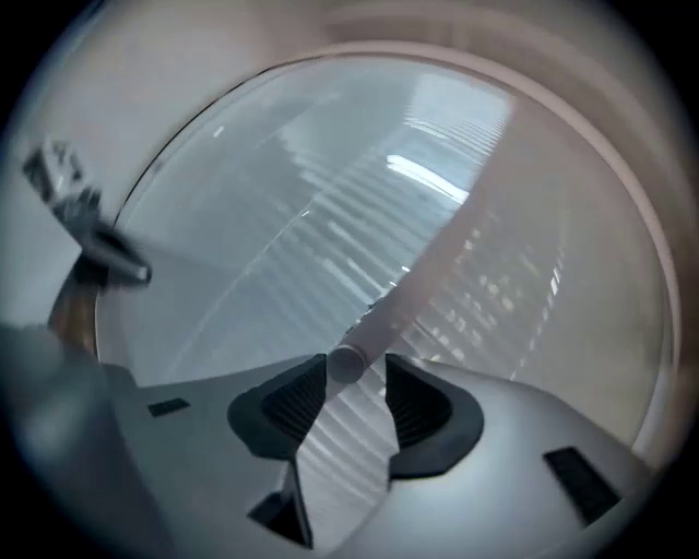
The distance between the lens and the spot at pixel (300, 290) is 7 inches.
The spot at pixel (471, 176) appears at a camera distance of 8 inches.
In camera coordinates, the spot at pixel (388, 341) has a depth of 5 inches.
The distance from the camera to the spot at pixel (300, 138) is 11 inches.
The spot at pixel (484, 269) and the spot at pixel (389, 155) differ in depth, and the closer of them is the spot at pixel (484, 269).
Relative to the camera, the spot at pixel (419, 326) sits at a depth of 6 inches.
